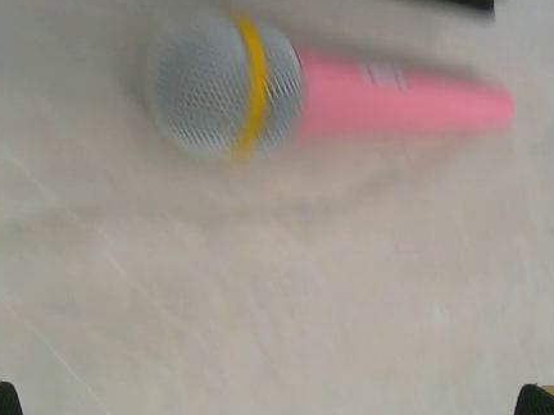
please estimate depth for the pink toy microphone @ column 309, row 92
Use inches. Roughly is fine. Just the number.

7

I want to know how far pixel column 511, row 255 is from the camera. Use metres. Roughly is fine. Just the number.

0.28

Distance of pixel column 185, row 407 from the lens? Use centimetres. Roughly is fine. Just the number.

20

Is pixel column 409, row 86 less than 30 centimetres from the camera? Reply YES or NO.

YES

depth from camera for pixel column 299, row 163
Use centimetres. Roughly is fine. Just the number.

23

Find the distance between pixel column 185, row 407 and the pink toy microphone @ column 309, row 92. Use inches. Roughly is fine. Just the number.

5

